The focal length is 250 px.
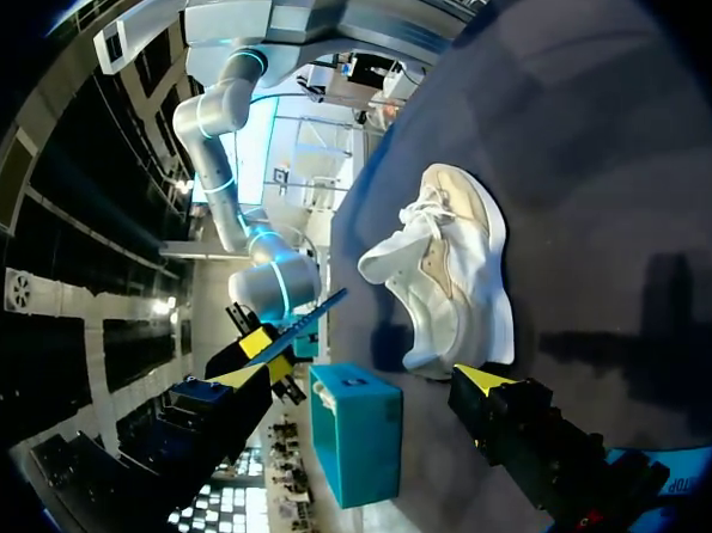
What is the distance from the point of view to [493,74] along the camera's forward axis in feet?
0.81

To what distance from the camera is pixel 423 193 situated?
0.30 meters

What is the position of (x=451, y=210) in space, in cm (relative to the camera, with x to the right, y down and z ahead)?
(11.4, -6.7, 28.2)

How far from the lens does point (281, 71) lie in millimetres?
579

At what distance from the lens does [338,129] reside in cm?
330.6

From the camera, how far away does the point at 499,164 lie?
0.880 feet

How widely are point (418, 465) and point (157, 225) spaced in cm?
713.9

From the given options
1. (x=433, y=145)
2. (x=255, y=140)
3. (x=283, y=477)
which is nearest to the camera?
(x=433, y=145)

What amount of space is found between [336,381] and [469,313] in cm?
42.9

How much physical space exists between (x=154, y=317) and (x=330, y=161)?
6124 millimetres

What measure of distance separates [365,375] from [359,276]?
11.61 inches

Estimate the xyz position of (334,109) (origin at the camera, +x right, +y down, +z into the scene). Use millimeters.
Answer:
(-331, -2343, 3238)

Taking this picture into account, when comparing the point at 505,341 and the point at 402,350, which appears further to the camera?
the point at 402,350

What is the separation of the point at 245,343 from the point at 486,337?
0.23 metres

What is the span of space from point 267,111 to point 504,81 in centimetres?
220.0

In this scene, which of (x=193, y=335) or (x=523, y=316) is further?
(x=193, y=335)

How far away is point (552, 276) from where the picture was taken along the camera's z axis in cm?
19.8

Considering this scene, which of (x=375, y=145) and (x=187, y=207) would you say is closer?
(x=375, y=145)

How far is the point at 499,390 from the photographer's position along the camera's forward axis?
6.1 cm

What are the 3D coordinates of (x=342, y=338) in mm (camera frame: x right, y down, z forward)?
(-49, 263, 896)

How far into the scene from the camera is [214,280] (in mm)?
6456

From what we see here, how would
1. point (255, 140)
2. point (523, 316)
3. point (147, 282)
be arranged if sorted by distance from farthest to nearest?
1. point (147, 282)
2. point (255, 140)
3. point (523, 316)

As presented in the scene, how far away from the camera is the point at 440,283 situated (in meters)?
0.23
